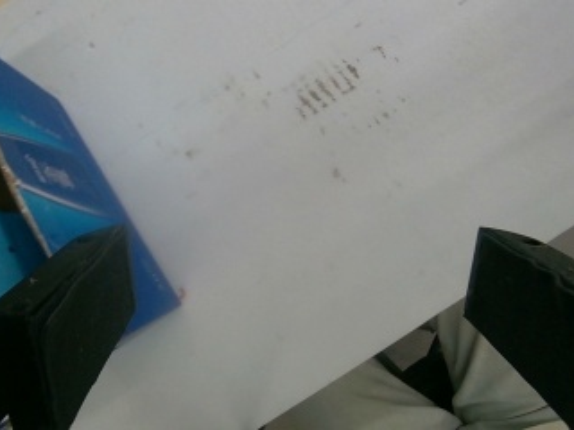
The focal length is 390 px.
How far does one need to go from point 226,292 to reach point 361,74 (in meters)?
0.25

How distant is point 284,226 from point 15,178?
0.23 m

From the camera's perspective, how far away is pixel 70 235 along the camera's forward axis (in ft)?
0.78

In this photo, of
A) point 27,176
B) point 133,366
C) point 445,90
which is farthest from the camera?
point 445,90

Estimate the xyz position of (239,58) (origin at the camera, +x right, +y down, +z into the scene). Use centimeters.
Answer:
(-4.8, -15.7, 38.6)

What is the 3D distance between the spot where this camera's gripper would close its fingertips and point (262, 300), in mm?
266

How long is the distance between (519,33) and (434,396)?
480 mm

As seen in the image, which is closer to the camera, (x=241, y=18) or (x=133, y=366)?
(x=133, y=366)

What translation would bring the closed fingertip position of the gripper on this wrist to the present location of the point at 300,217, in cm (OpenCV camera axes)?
(1.1, -0.5, 26.1)

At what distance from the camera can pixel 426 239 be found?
1.230 feet

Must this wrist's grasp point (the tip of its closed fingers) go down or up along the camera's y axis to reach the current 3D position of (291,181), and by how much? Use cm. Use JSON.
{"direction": "up", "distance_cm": 3.9}

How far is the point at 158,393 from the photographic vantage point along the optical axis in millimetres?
360

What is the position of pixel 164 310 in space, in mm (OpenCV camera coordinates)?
(-103, 80, 318)

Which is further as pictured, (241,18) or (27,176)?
(241,18)

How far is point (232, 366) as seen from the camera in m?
0.36

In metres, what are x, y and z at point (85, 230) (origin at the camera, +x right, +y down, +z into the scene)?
(-0.141, 0.011, 0.263)

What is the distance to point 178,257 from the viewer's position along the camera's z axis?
0.37 m

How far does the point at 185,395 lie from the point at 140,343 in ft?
0.21

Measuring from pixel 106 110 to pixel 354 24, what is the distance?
262 millimetres

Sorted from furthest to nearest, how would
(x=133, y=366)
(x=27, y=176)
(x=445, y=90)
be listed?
(x=445, y=90)
(x=133, y=366)
(x=27, y=176)

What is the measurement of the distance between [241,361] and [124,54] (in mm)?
326

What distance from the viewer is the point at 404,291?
1.217 ft

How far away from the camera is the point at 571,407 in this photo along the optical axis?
0.07 meters

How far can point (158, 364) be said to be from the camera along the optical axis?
14.24 inches

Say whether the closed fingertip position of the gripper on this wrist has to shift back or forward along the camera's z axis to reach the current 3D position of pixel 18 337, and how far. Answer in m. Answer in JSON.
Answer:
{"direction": "back", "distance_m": 0.057}

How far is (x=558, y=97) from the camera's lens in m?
0.39
